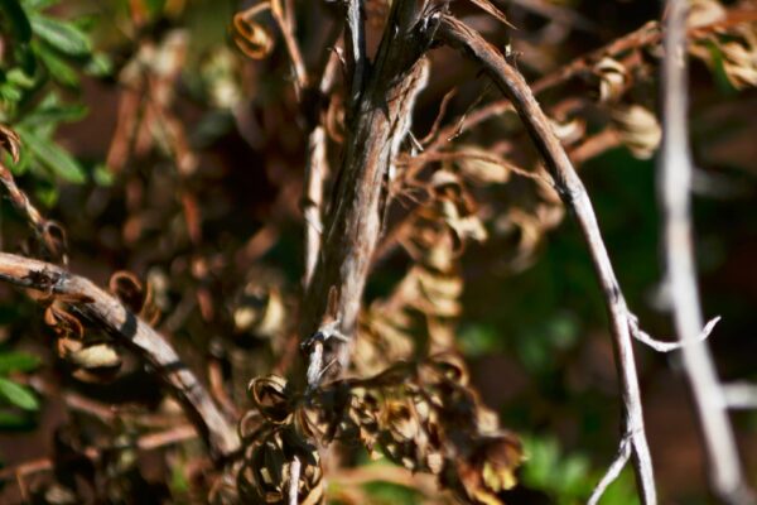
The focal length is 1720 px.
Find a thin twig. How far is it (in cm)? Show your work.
Location: (669, 345)
Opposite edges: (631, 335), (709, 335)
Size in pixels = 709 - 631 = 78 px
Actual size ≈ 1.4 cm
Depth = focal length × actual size / size in pixels = 1720 × 1.4 / 78 = 30.9 cm
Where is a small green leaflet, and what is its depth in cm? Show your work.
Location: (53, 157)
Opposite edges: (17, 129), (85, 181)
Size in pixels = √((85 - 17)² + (181 - 129)²) = 86 px
Actual size ≈ 2.0 cm
Depth = focal length × actual size / size in pixels = 1720 × 2.0 / 86 = 40.0 cm
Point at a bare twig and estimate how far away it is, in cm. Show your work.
Location: (316, 179)
Opposite edges: (305, 288), (331, 53)
Size in pixels = √((331 - 305)² + (288 - 53)²) = 236 px
Actual size ≈ 5.1 cm
Depth = focal length × actual size / size in pixels = 1720 × 5.1 / 236 = 37.2 cm
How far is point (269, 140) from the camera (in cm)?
50.6
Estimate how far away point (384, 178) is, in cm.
34.2
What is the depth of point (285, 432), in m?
0.335
